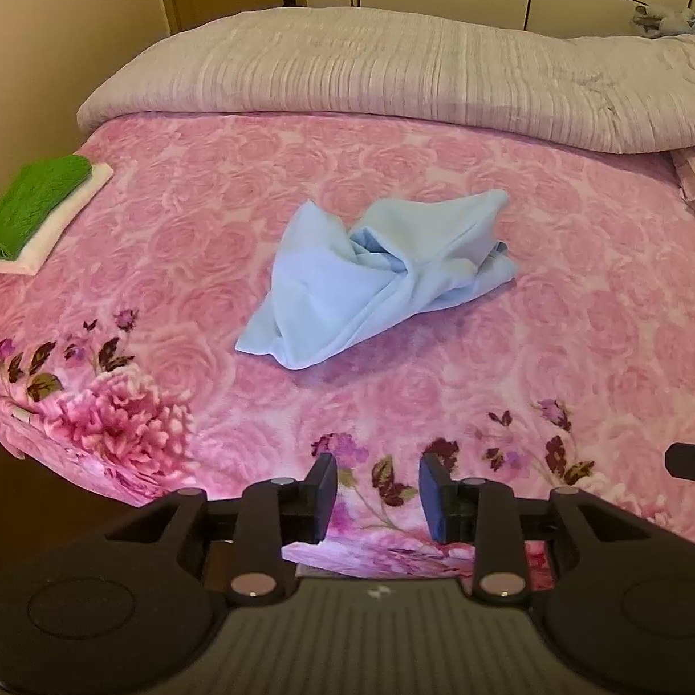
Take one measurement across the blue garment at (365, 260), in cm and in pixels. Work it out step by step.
Actual span: about 36.3 cm
Edge pixels: (260, 304), (507, 202)
Span in the image = sqrt((507 - 260)^2 + (304 - 202)^2) = 267 px
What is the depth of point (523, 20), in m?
1.465
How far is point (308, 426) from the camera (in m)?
0.497
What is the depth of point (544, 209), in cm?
69.4
